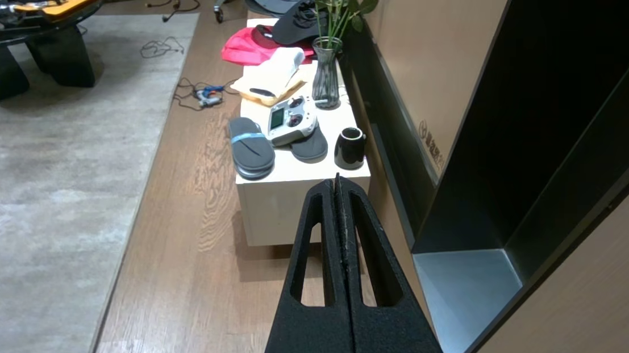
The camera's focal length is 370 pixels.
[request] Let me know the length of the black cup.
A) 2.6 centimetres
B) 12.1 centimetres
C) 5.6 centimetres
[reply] B
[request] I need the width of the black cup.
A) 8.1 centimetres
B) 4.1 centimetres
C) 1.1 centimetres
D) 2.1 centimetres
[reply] A
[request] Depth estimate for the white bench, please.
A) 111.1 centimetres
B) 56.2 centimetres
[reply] A
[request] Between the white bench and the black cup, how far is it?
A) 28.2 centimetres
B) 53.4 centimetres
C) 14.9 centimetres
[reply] A
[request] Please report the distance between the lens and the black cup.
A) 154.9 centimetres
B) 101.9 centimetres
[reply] B
